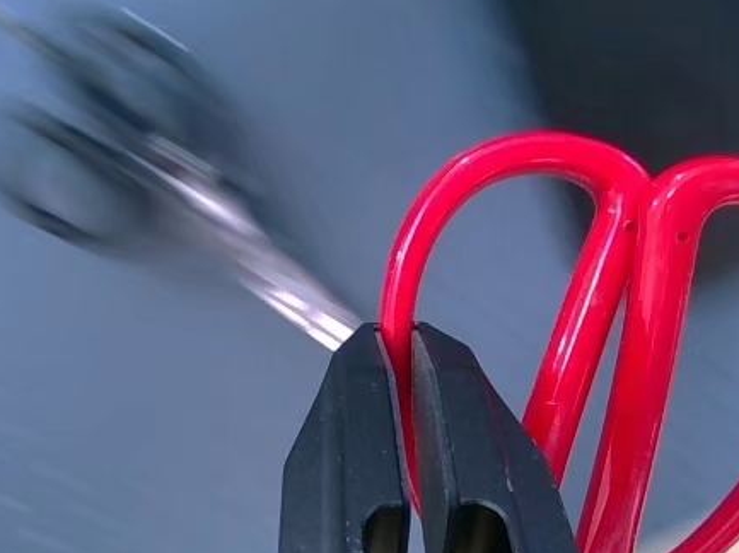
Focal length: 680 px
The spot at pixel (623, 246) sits 4.8 in from the camera.
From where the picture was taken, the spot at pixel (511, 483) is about 3.4 in away.
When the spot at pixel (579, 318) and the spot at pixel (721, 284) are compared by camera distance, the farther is the spot at pixel (721, 284).
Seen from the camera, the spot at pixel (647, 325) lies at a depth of 4.6 in.
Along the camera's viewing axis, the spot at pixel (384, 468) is 3.6 in out.
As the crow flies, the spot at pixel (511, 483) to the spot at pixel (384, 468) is 0.7 in.
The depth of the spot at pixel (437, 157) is 9.7 in.
